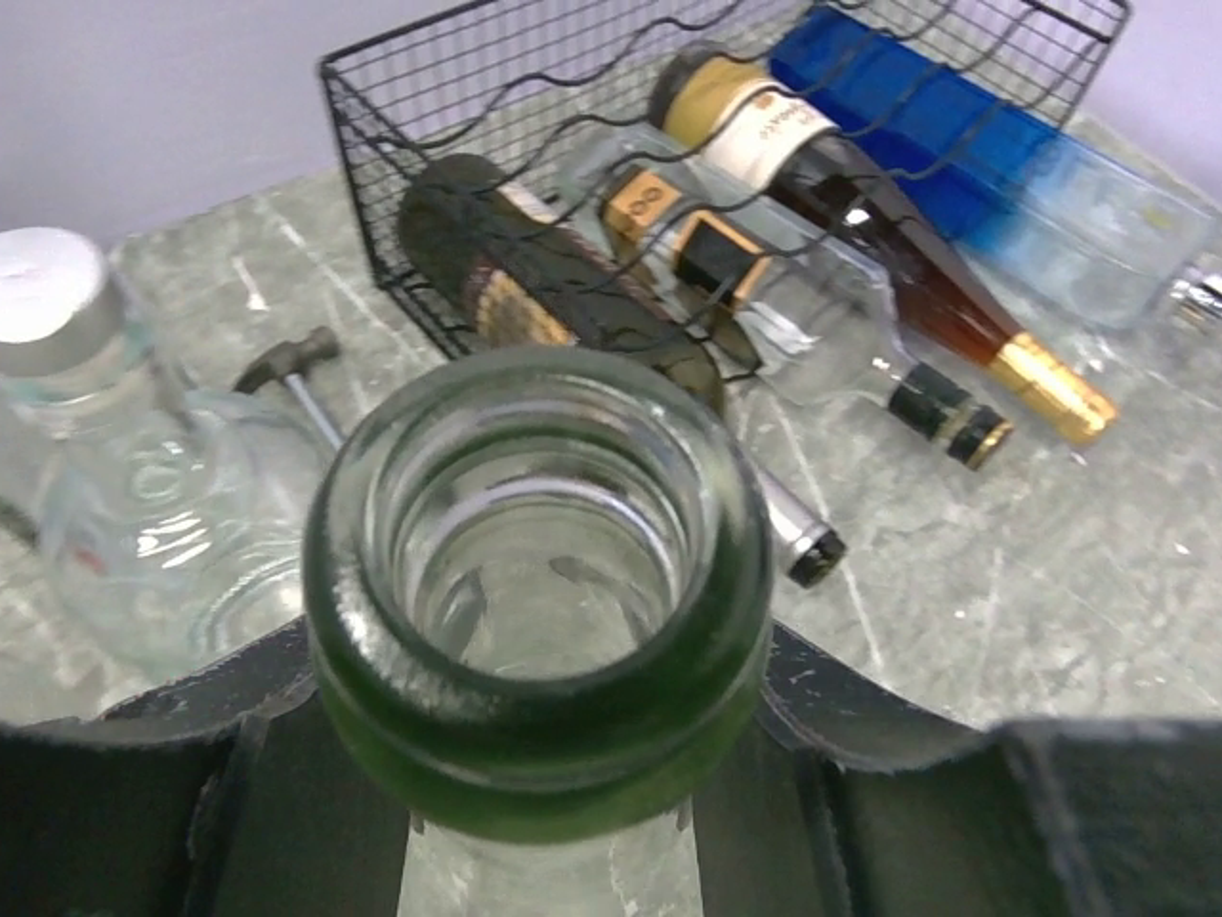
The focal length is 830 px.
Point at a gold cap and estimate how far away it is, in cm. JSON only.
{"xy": [1054, 392], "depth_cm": 42.4}
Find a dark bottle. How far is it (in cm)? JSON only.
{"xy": [779, 148], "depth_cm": 46.4}
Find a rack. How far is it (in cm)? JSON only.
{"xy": [493, 81], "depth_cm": 57.4}
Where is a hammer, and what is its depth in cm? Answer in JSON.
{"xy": [291, 358], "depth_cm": 44.4}
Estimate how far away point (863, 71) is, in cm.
51.8
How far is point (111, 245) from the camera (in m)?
0.502
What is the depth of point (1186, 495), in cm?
44.5
